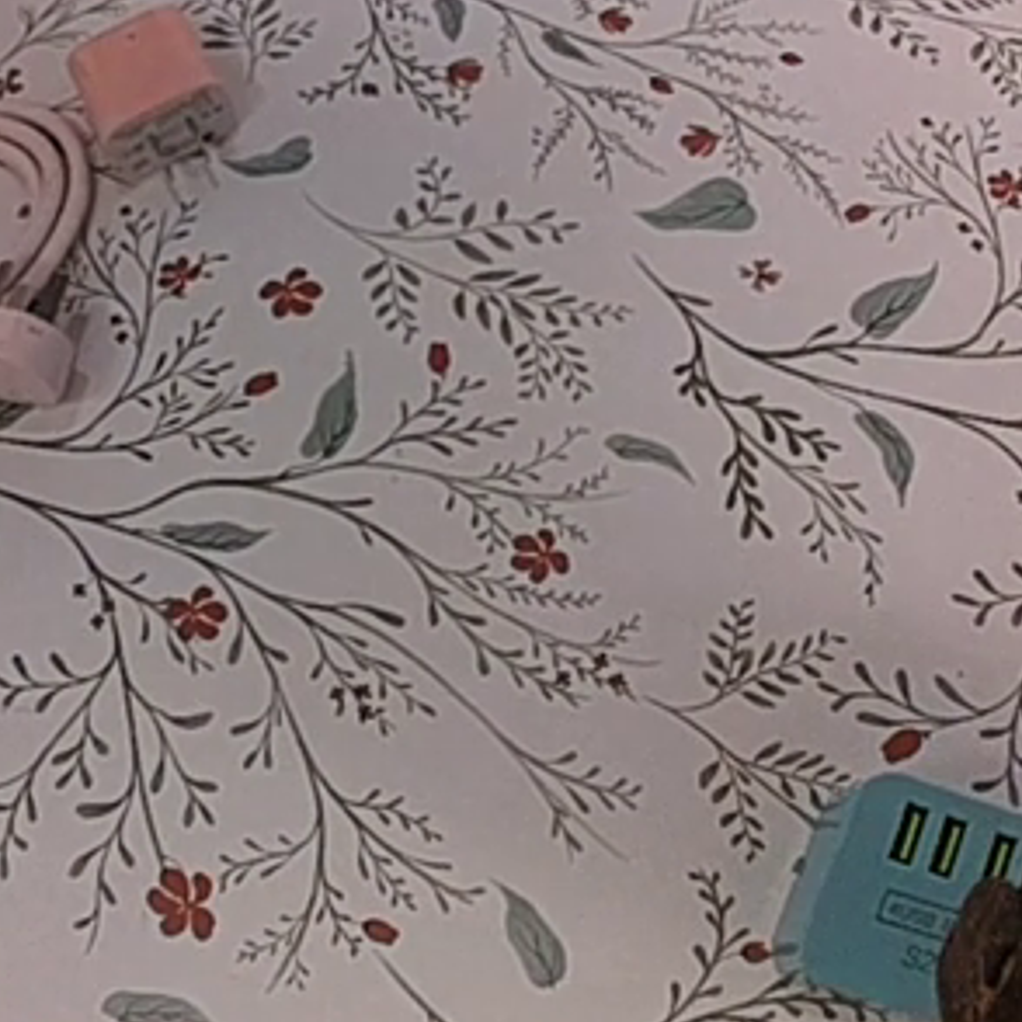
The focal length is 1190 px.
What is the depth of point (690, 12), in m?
0.37
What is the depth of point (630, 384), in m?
0.31
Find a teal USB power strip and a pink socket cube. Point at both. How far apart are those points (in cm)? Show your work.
Teal USB power strip: at (898, 856), depth ≈ 22.0 cm
Pink socket cube: at (151, 92), depth ≈ 34.5 cm
Offset across the image ≈ 25.8 cm
Depth offset = 34.5 − 22.0 = 12.5 cm
Distance = √(offset across the image² + depth offset²) = √(25.8² + 12.5²) = 28.7 cm
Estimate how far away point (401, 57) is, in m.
0.38
